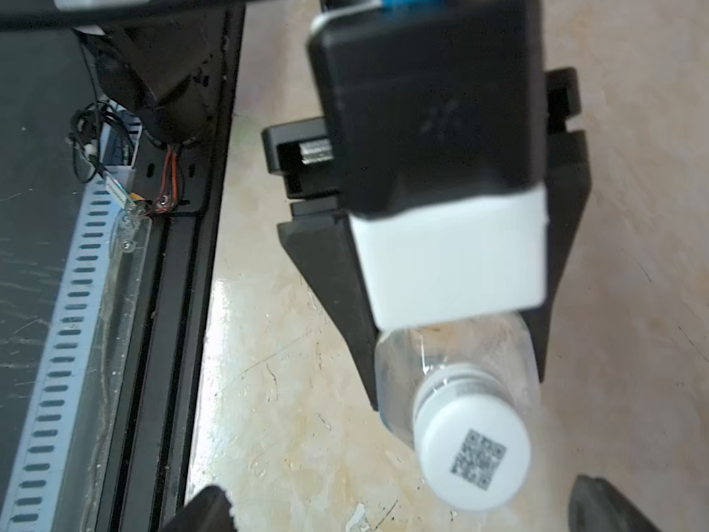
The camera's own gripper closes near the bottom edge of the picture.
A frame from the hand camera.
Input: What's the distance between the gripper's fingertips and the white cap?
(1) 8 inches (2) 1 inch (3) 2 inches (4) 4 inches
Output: (2) 1 inch
